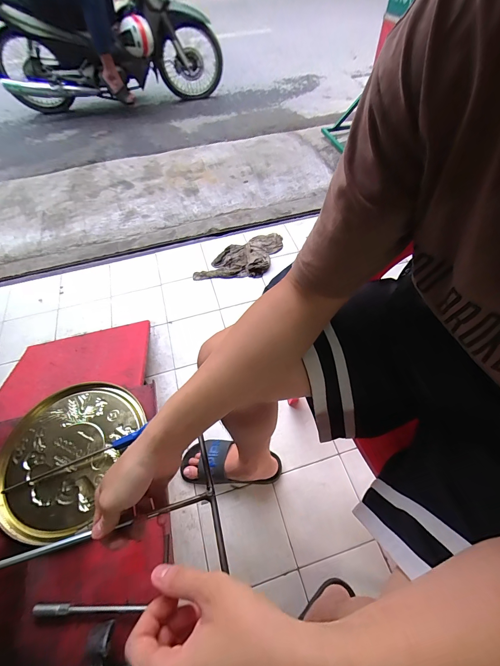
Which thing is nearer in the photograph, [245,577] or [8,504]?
[8,504]

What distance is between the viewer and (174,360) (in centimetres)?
101.3

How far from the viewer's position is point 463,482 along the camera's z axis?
0.38 metres

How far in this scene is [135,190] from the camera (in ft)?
5.63

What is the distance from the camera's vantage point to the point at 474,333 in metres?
0.28

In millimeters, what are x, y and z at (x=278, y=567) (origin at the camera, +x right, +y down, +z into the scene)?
(68, 544, 708)

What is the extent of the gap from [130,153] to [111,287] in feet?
5.14

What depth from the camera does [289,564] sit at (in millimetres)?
710

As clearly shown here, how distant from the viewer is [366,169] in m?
0.25

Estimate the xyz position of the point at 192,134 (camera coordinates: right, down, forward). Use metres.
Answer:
(-0.454, -1.578, 2.360)

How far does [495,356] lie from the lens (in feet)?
0.95

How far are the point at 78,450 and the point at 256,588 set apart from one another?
0.51m

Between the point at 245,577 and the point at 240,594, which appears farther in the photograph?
the point at 245,577

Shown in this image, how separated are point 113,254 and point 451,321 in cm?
137.8

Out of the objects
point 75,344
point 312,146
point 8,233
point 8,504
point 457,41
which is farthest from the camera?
point 312,146

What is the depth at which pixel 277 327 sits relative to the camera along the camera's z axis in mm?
355

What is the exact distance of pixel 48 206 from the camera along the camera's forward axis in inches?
65.57

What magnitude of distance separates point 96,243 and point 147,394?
3.822 feet

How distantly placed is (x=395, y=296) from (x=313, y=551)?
64.9 cm

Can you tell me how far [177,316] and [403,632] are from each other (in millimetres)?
1028

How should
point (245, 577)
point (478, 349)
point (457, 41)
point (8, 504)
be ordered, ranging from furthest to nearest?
point (245, 577), point (8, 504), point (478, 349), point (457, 41)

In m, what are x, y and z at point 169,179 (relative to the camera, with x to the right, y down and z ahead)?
(-0.480, -0.915, 1.775)
